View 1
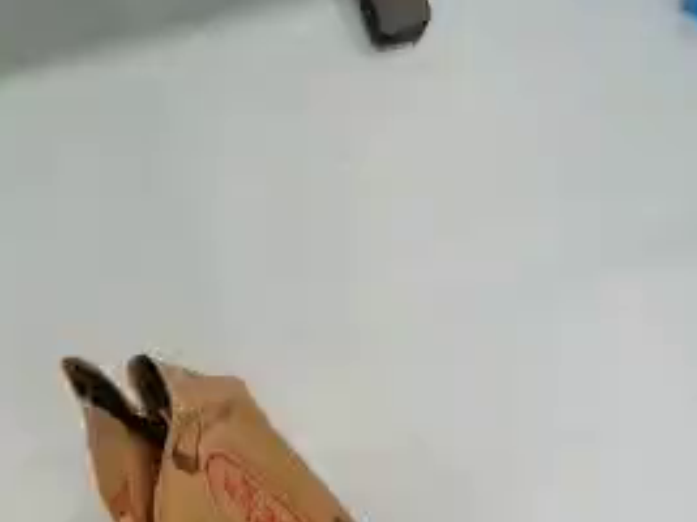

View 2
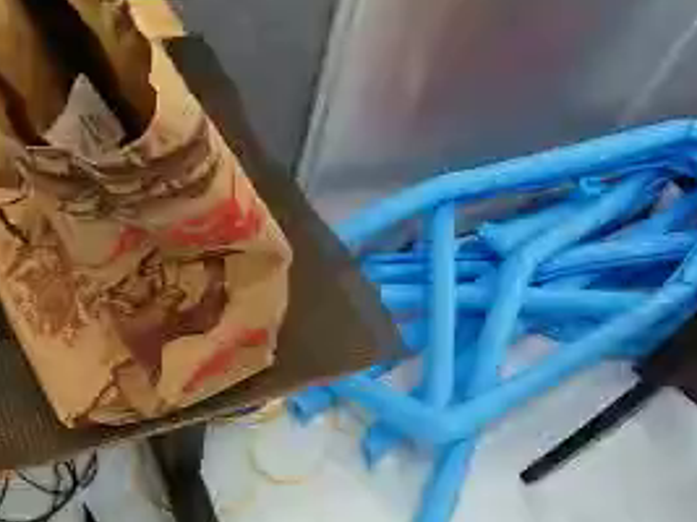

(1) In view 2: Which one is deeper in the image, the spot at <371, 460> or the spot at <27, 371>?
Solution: spot at <371, 460>
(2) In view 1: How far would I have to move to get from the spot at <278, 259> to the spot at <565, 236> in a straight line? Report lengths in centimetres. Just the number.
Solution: 33.8
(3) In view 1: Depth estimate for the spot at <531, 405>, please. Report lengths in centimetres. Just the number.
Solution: 74.7
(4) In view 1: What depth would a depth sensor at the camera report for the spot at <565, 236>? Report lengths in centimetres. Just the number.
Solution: 83.1
